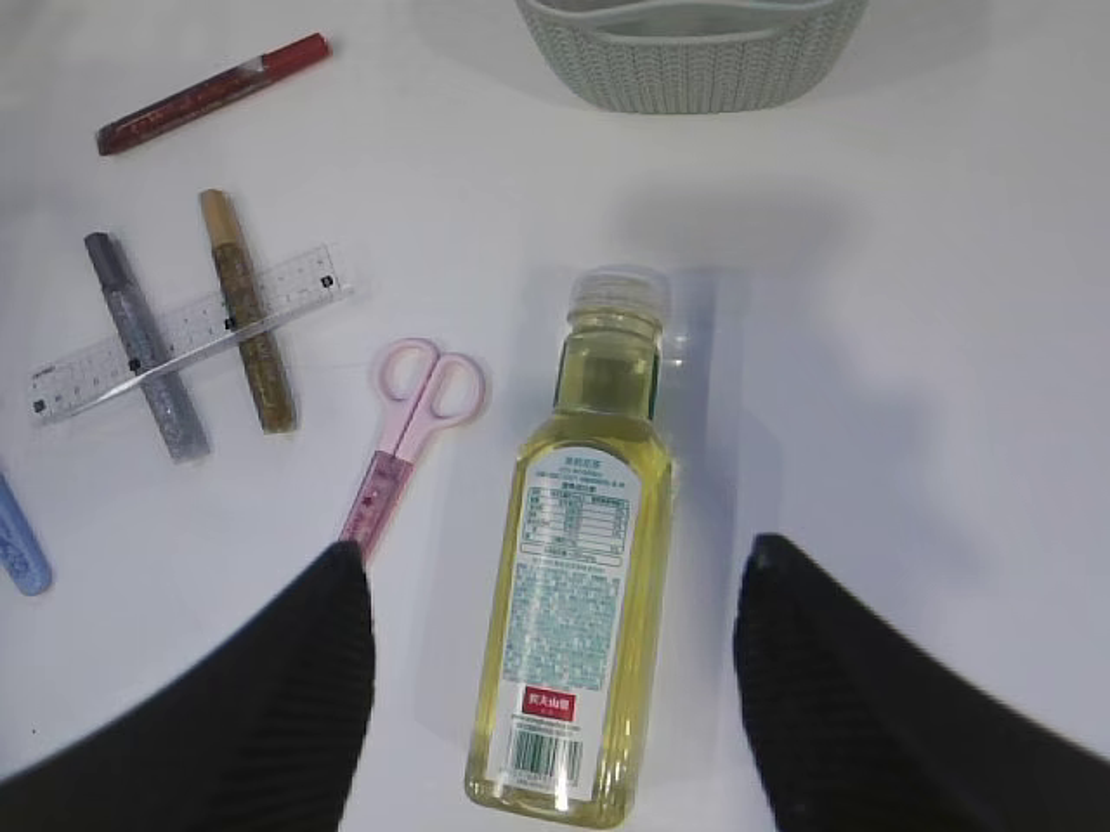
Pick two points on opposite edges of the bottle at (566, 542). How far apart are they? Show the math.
Actual span: about 6.2 cm
Edge pixels: (505, 533), (666, 559)
Span in pixels = sqrt((666 - 505)^2 + (559 - 533)^2) = 163 px
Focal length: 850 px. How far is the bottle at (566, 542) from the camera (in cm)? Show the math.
Depth = focal length * actual span / span in pixels = 850 * 6.2 / 163 = 32.3 cm
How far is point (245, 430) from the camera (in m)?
0.402
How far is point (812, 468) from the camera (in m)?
0.357
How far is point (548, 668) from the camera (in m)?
0.295
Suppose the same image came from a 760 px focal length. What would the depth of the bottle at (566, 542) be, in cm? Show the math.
Depth = focal length * actual span / span in pixels = 760 * 6.2 / 163 = 28.9 cm
